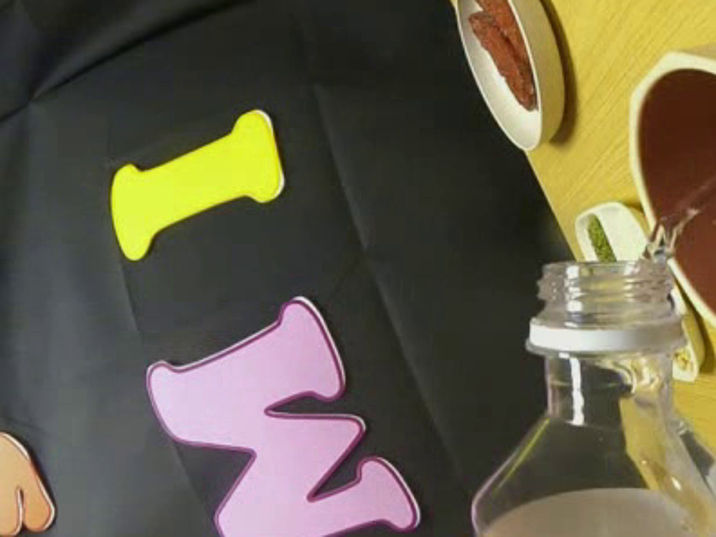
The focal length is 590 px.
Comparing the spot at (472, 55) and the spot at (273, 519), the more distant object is the spot at (273, 519).
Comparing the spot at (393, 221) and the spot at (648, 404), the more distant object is the spot at (393, 221).
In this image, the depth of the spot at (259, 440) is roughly 76.7 cm.
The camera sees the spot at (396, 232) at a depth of 79.2 cm.
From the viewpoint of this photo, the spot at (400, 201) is 80.3 cm away.
